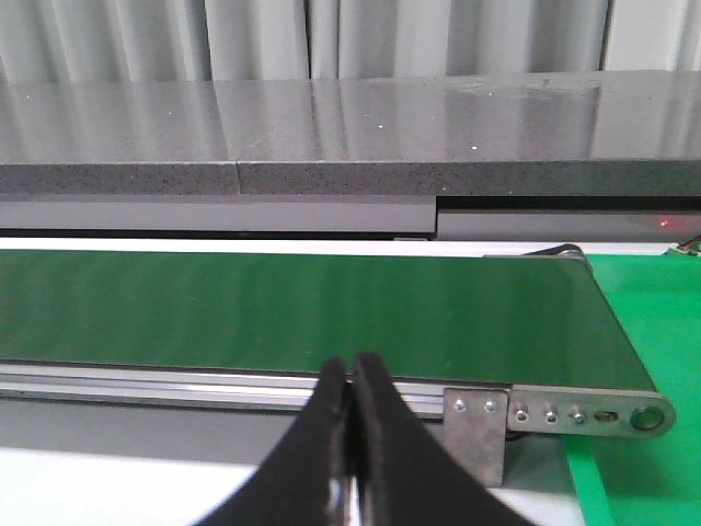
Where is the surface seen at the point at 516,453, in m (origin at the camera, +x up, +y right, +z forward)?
(-0.125, 0.105, 0.336)

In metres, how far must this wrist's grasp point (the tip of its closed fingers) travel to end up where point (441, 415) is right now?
0.201

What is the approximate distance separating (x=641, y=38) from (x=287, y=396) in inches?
42.18

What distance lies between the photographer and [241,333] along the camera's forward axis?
0.341 m

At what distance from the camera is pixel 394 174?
0.582 m

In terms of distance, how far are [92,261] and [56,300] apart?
63mm

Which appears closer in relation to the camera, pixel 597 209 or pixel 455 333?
pixel 455 333

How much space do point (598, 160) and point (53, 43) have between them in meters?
1.081

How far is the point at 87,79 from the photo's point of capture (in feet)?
3.705

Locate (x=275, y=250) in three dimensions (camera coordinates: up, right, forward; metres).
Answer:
(0.000, -0.081, 0.610)

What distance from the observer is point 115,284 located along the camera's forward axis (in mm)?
406

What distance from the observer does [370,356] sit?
0.372 feet

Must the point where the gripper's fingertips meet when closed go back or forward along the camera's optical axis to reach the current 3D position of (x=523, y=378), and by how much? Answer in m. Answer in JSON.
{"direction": "forward", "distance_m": 0.175}

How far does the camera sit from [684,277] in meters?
0.481

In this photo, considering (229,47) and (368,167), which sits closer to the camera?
(368,167)

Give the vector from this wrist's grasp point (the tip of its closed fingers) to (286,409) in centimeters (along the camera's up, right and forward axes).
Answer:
(-6.1, -3.8, 19.9)

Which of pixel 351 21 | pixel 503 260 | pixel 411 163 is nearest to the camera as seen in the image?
pixel 503 260

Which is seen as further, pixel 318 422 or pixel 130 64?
pixel 130 64

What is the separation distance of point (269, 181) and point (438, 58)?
2.128 ft

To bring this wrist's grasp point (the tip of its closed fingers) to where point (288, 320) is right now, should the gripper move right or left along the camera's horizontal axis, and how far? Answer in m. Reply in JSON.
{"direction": "left", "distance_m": 0.041}

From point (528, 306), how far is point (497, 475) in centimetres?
10.7

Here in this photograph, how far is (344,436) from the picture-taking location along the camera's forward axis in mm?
83

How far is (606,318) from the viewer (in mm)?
340

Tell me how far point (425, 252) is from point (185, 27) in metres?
0.771

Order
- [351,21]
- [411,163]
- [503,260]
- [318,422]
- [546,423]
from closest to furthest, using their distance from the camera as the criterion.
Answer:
[318,422]
[546,423]
[503,260]
[411,163]
[351,21]

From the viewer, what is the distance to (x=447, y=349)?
0.318 meters

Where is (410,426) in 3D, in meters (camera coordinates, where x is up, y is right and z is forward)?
(-0.027, 0.010, 0.084)
